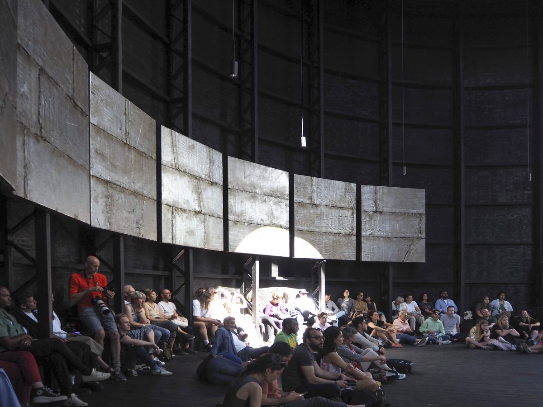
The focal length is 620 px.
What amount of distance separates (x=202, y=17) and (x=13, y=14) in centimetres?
954

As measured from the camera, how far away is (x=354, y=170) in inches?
760

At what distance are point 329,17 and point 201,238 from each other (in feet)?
31.8

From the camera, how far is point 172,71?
13.5 metres

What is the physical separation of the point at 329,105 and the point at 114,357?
41.0 feet

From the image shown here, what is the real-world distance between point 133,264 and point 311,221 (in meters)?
6.12

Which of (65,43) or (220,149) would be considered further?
(220,149)

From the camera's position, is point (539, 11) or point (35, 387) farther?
point (539, 11)

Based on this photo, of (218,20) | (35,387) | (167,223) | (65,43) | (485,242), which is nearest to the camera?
(35,387)

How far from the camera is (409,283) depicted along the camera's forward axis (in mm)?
19469

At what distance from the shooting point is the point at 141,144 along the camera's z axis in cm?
1076

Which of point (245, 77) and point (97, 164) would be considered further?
point (245, 77)

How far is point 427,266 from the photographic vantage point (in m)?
19.7

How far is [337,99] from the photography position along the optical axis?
19.2m

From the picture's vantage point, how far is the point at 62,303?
941 centimetres

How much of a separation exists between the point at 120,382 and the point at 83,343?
0.81 m

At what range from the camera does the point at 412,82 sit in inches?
787

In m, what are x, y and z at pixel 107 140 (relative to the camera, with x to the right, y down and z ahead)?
(-2.47, -0.95, 9.30)

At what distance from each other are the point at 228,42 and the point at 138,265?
6782mm

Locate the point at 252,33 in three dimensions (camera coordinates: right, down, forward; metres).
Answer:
(-0.48, -4.39, 15.95)

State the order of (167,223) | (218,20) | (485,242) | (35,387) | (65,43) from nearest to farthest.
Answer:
(35,387) → (65,43) → (167,223) → (218,20) → (485,242)

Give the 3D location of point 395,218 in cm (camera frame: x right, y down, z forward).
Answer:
(368, 44, 1842)

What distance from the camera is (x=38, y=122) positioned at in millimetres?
6746
